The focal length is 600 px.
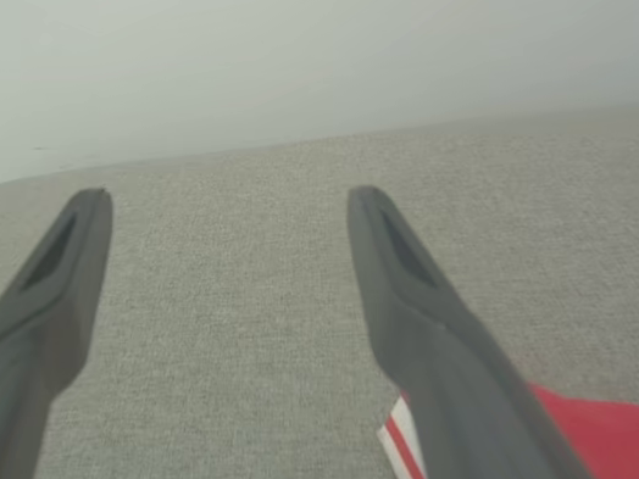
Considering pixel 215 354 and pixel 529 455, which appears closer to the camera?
pixel 529 455

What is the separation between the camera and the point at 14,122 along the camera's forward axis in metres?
0.653

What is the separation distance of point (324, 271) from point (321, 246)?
2.1cm

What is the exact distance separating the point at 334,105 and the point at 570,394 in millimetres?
446

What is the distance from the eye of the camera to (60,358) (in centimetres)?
8.2

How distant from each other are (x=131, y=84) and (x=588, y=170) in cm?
46.4

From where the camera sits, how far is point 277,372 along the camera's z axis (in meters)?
0.262

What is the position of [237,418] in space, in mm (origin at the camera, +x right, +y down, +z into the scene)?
(-33, 71, 246)

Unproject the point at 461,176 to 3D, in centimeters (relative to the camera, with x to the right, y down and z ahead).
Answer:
(8.6, -3.9, 37.1)

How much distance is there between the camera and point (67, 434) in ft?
0.814

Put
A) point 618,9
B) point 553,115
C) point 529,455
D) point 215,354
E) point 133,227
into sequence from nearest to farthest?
1. point 529,455
2. point 215,354
3. point 133,227
4. point 553,115
5. point 618,9

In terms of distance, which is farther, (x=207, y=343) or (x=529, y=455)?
(x=207, y=343)

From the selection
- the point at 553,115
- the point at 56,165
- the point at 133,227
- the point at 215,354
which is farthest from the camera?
the point at 56,165

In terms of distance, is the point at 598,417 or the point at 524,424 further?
the point at 598,417

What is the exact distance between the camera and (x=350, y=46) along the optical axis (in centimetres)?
59.3

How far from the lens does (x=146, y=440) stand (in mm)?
242

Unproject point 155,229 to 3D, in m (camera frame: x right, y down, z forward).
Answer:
(-0.102, -0.006, 0.367)

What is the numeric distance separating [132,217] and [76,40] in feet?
1.031

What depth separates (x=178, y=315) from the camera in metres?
0.297

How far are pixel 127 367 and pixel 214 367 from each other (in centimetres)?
4.2

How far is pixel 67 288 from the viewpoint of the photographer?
8.1cm

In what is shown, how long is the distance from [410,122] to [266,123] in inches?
6.09

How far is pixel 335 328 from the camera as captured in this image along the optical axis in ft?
0.914
